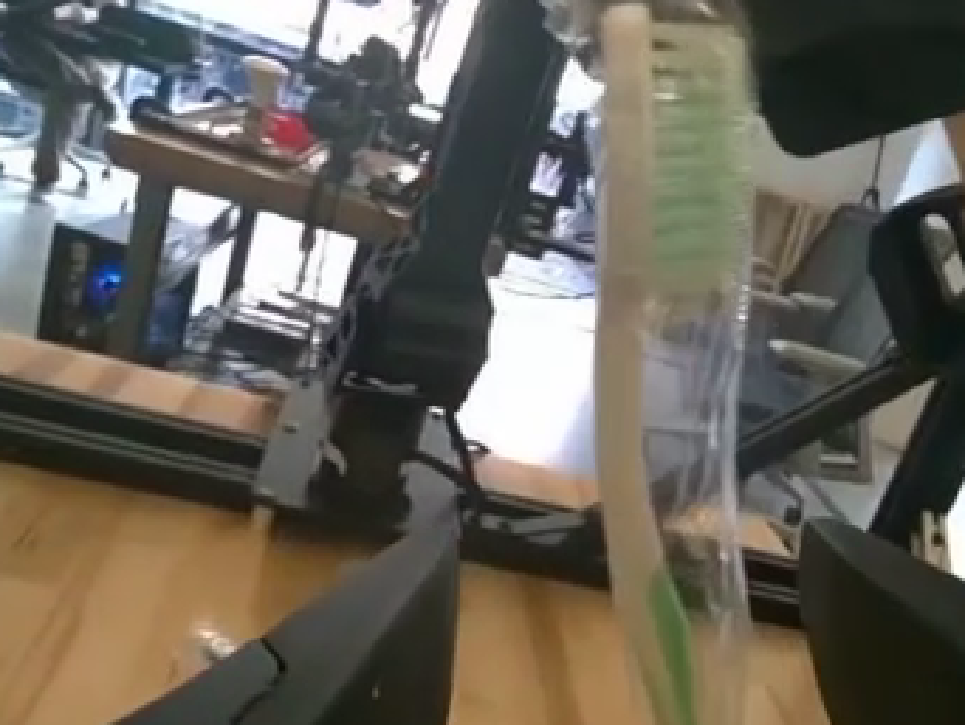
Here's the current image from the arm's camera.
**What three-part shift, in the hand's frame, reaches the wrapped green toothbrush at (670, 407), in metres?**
Right: 0.003 meters, up: 0.019 meters, back: 0.002 meters

